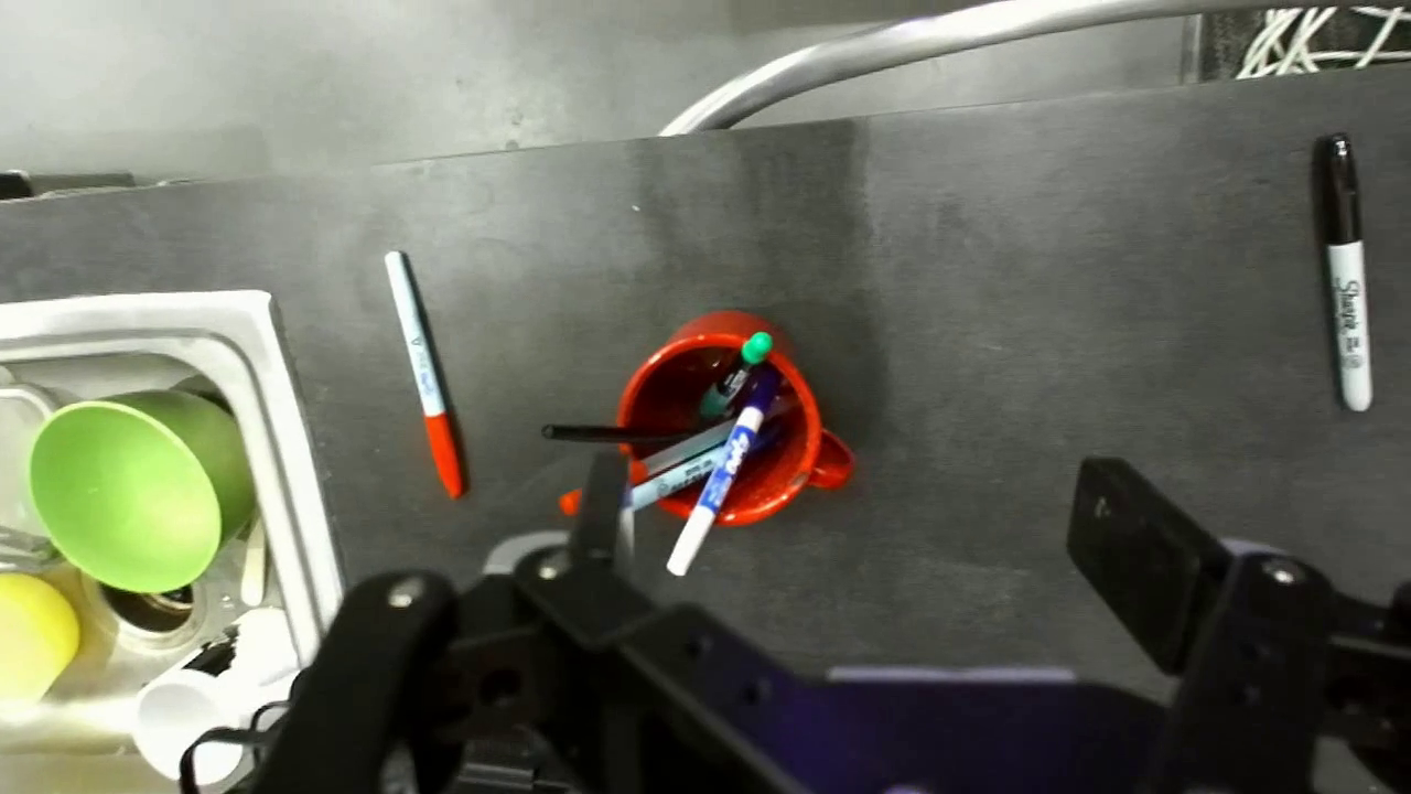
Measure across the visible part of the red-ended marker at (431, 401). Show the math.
Physical span: about 14.3 cm
Edge pixels: (394, 252), (456, 498)
Apparent span = sqrt((456 - 394)^2 + (498 - 252)^2) = 254 px
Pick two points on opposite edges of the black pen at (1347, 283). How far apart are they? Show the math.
Physical span: about 13.4 cm
Edge pixels: (1336, 135), (1357, 411)
Apparent span = sqrt((1357 - 1336)^2 + (411 - 135)^2) = 277 px
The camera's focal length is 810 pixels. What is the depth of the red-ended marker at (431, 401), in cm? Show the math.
Depth = focal length * physical span / apparent span = 810 * 14.3 / 254 = 45.6 cm
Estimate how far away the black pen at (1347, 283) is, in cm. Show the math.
Depth = focal length * physical span / apparent span = 810 * 13.4 / 277 = 39.2 cm
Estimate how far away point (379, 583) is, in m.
0.104
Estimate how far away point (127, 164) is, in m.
1.355
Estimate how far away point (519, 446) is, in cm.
46.7
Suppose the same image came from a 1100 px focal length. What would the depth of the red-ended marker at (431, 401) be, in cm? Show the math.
Depth = focal length * physical span / apparent span = 1100 * 14.3 / 254 = 61.9 cm
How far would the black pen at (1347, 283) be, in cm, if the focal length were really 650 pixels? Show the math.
Depth = focal length * physical span / apparent span = 650 * 13.4 / 277 = 31.4 cm
